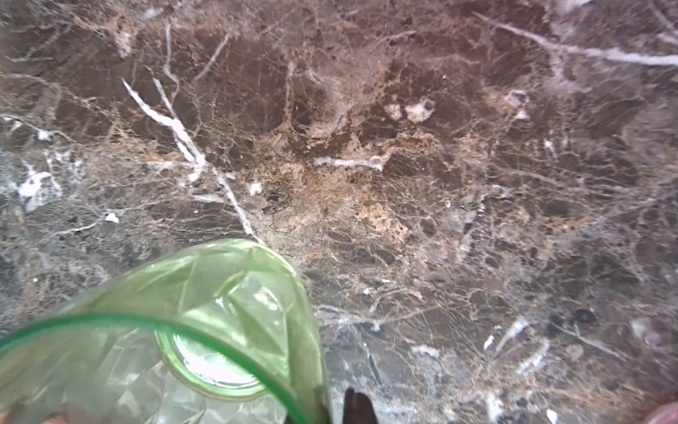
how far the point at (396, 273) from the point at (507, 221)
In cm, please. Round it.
Roughly 7 cm in a straight line.
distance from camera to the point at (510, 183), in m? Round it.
I'd say 0.23 m.
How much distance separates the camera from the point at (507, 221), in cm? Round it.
Estimated at 23 cm.
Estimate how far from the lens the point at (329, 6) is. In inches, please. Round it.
Looks like 9 in.
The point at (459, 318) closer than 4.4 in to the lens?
no
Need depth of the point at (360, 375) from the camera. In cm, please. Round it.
Estimated at 24 cm.
